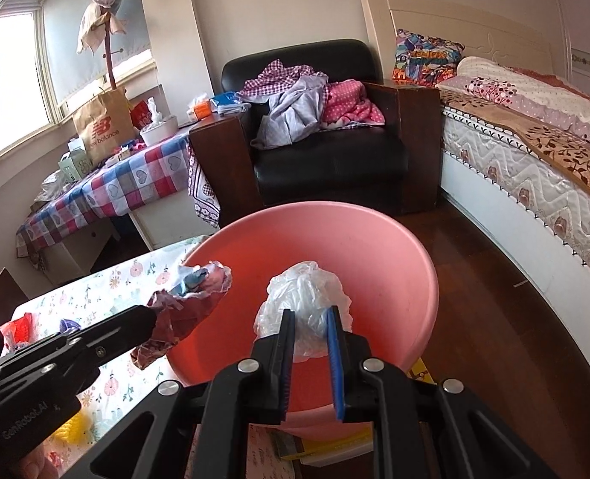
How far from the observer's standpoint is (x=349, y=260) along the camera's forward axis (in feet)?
0.928

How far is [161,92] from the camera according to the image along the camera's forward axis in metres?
1.282

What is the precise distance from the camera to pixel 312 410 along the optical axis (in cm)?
11.8

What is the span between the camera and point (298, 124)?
2.933 feet

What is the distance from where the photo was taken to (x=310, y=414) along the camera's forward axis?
0.381ft

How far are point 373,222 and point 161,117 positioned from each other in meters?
1.162

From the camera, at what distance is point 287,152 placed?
2.958 ft

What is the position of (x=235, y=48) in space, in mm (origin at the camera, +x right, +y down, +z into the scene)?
(-351, -1078, 1170)

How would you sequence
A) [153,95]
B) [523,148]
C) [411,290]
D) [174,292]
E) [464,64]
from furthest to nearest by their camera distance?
[153,95] > [464,64] > [523,148] > [411,290] > [174,292]

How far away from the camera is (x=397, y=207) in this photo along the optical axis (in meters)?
1.010

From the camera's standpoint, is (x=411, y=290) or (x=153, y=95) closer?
(x=411, y=290)

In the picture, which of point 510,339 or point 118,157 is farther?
point 118,157

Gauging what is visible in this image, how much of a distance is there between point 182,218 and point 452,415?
44.27 inches

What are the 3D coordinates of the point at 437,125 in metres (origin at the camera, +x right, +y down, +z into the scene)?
(0.537, -0.444, 0.827)

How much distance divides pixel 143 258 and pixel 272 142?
2.385ft

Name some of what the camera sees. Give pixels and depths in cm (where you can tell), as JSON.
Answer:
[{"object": "pink plastic basin", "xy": [373, 257], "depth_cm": 26.1}, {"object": "crumpled clear plastic bag", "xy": [304, 295]}, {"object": "black armchair", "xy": [330, 155], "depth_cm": 88.5}, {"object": "bed", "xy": [565, 172]}, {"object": "checked-cloth table", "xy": [117, 189], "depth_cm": 86.9}]

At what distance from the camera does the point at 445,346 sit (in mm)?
580

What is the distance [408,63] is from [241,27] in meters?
0.939
